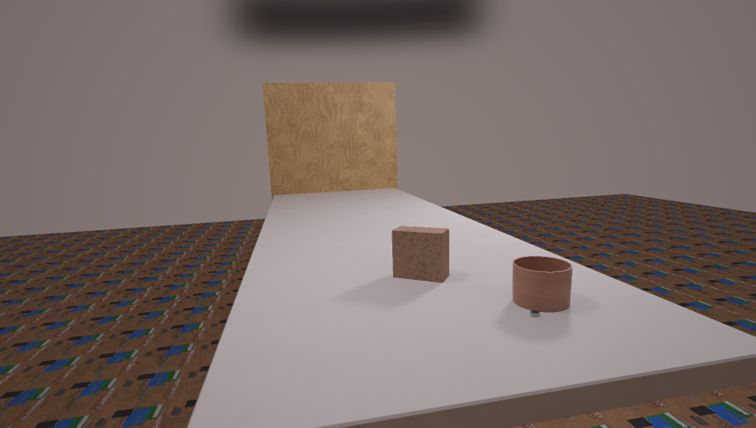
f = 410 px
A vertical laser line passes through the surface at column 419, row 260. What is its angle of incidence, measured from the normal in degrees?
90°
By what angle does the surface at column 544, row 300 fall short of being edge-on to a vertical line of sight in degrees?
1°
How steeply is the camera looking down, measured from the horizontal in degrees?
10°
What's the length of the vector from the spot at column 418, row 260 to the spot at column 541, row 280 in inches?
7 in
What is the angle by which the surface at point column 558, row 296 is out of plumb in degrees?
1°
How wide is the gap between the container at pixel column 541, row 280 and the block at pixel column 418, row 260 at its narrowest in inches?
4 in
